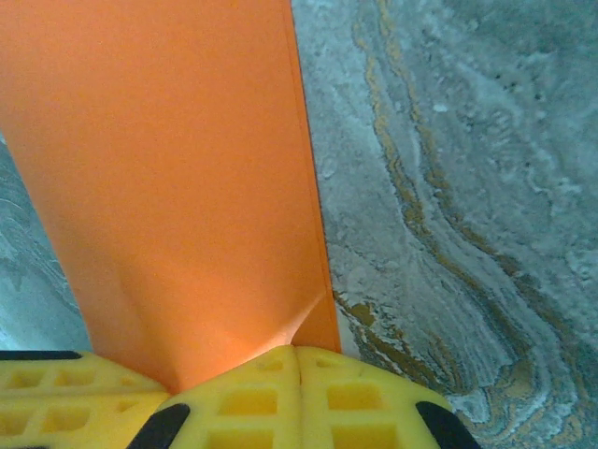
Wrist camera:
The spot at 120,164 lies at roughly 90 mm from the camera.
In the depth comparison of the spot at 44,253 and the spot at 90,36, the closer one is the spot at 90,36.
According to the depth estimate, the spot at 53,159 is 100 mm from the camera.
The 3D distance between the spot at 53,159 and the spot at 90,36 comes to 39 mm.
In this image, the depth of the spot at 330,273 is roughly 77 mm.
